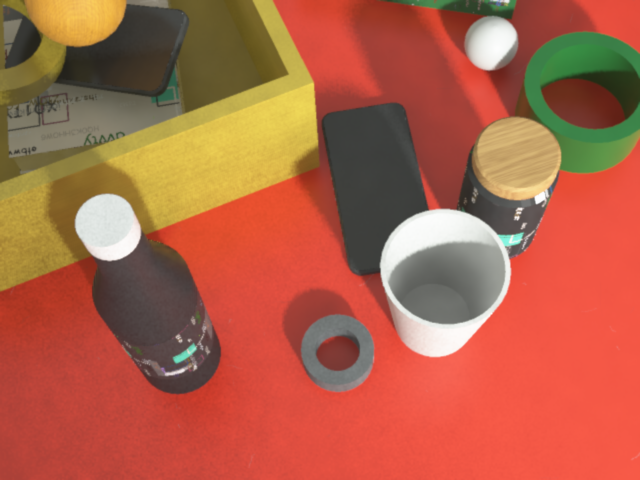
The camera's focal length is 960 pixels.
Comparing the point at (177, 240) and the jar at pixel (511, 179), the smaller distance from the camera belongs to the jar at pixel (511, 179).
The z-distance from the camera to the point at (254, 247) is 731 millimeters.
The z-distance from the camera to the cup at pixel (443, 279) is 702 millimeters.
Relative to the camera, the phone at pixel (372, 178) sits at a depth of 742 millimeters.
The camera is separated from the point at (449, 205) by 740 millimeters.
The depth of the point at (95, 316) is 712 millimeters.
